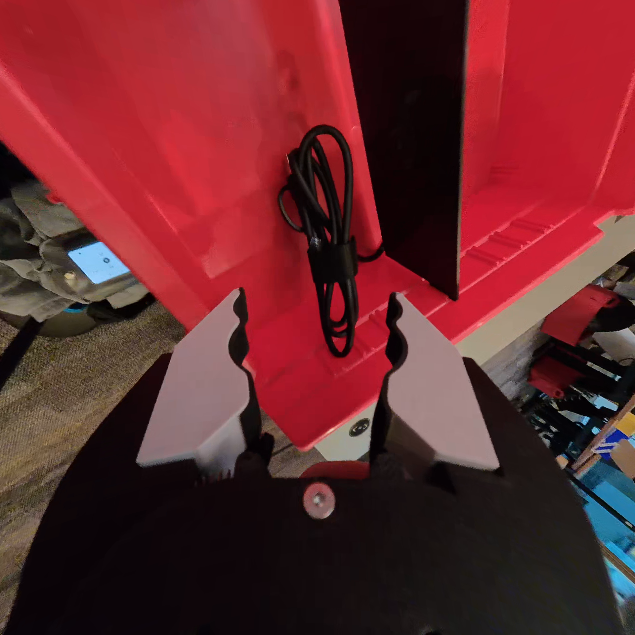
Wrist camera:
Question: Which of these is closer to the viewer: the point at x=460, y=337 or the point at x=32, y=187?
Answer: the point at x=460, y=337

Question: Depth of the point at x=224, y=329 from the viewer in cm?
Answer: about 10.0 cm

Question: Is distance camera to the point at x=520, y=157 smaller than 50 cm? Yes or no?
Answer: yes

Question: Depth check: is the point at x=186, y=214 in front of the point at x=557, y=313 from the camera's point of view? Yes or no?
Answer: yes

